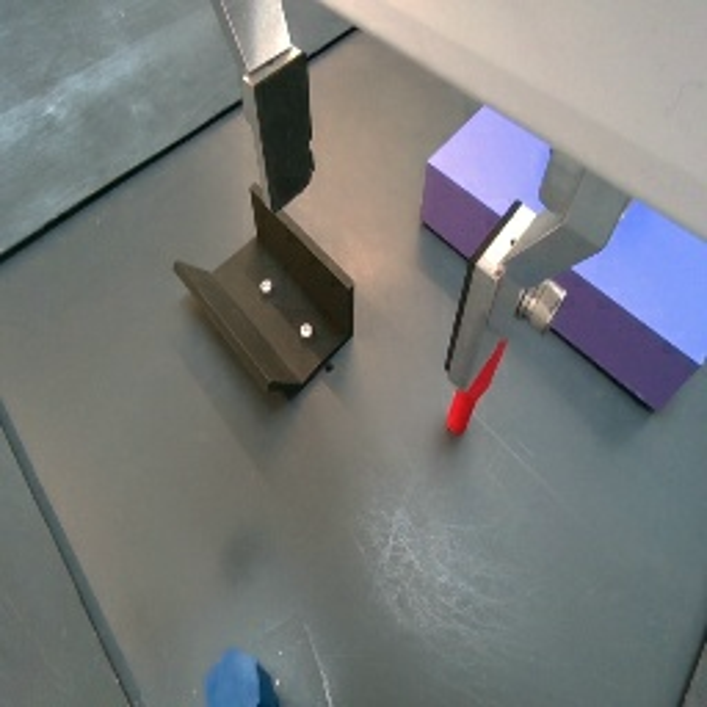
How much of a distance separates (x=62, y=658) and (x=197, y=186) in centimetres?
32.8

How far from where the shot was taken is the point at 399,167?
0.456 meters

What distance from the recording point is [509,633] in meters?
0.266

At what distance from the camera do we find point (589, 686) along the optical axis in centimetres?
25.4

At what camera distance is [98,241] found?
0.410m

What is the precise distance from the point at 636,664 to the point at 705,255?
0.232m

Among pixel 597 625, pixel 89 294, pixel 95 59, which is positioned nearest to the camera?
pixel 597 625

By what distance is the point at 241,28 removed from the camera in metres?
0.136

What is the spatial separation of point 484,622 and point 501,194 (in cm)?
24.7

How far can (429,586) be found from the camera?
0.911 feet

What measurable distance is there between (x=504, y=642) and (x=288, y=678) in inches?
5.22

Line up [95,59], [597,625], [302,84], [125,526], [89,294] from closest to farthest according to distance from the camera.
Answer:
[302,84] < [597,625] < [125,526] < [89,294] < [95,59]

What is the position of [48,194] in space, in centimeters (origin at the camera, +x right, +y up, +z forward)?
(-28.6, 11.4, 41.0)

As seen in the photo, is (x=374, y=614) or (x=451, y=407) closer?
(x=374, y=614)

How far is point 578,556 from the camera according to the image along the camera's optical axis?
0.286 m

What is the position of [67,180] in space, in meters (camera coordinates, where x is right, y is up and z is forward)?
(-0.272, 0.127, 0.418)

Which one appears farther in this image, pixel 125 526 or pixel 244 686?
pixel 125 526

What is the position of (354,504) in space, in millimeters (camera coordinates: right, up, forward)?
(6, -79, 301)

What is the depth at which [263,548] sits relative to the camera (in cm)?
28.8

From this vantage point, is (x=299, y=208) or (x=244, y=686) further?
(x=299, y=208)

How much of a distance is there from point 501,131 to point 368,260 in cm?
15.2

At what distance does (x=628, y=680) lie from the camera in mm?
255

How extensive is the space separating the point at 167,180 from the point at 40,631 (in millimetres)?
326
